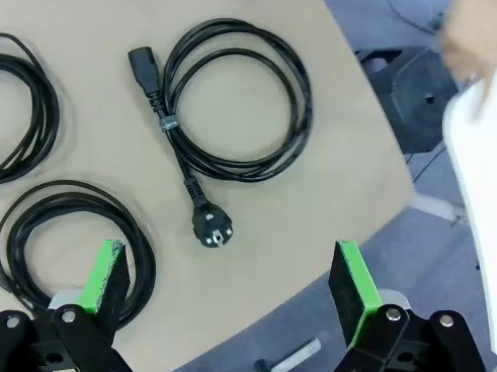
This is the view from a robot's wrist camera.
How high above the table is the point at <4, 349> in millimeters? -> 270mm
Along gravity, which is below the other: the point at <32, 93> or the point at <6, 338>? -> the point at <32, 93>
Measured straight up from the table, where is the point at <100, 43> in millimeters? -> 0mm
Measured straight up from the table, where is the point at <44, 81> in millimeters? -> 16mm
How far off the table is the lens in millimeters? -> 349mm
